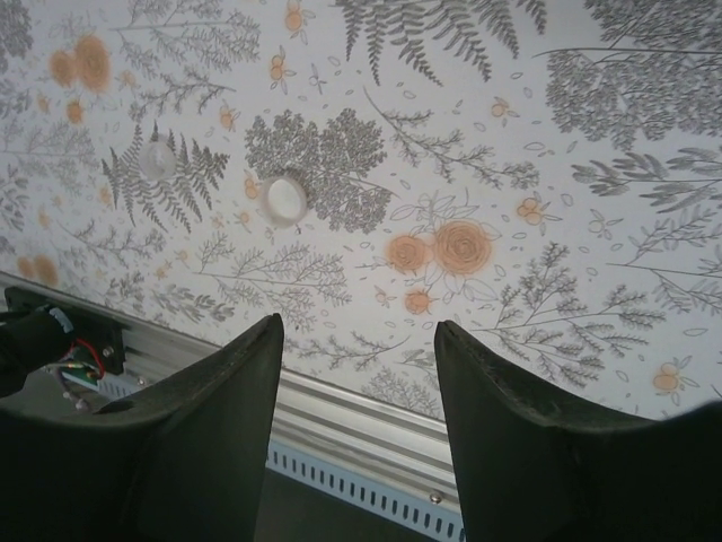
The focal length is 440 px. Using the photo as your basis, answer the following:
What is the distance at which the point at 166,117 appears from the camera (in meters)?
0.382

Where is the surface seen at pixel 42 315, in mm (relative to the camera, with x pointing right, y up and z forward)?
(-374, -54, 513)

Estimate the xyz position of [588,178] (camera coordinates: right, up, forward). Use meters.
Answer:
(0.136, 0.055, 0.267)

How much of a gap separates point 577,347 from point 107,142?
1.454 feet

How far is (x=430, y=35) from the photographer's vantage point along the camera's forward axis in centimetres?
27.7

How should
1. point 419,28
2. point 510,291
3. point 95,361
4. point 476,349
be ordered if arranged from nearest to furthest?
1. point 476,349
2. point 419,28
3. point 510,291
4. point 95,361

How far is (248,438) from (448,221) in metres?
0.235

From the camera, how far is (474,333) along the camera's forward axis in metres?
0.330

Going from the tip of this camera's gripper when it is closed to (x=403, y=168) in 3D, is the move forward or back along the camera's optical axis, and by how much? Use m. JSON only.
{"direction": "forward", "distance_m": 0.162}

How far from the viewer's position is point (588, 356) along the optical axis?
301 mm

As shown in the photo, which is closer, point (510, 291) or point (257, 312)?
point (510, 291)

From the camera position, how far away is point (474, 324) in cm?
32.7

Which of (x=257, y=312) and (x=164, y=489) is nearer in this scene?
(x=164, y=489)

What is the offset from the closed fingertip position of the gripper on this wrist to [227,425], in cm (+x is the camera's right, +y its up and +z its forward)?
(-2.5, -1.2, -6.2)

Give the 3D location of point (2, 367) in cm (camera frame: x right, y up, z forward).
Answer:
(-37.2, -10.2, 45.4)

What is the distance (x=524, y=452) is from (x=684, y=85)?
257 millimetres

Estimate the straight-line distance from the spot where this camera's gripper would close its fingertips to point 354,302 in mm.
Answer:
214

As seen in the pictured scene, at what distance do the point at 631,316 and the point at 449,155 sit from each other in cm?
15.6

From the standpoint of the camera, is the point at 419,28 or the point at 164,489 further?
the point at 419,28

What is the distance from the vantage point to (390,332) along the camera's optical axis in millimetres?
359

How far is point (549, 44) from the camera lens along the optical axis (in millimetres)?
253

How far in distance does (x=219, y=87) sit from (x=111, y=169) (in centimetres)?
16.1

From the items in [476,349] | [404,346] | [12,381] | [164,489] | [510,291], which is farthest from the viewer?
[12,381]

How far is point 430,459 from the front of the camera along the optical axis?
0.384 metres

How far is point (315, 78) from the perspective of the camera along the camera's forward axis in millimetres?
316

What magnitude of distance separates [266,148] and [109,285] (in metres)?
0.271

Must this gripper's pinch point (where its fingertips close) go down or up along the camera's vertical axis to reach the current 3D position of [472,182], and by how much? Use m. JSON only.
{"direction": "up", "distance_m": 0.077}
